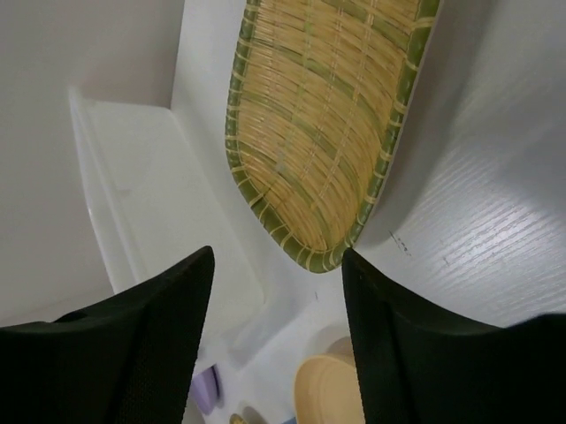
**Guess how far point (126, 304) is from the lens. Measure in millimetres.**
84mm

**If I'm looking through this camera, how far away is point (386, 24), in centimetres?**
16.2cm

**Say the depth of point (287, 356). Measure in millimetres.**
388mm

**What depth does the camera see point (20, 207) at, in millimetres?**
578mm

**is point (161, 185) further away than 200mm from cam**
yes

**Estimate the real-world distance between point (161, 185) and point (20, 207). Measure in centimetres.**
34.7cm

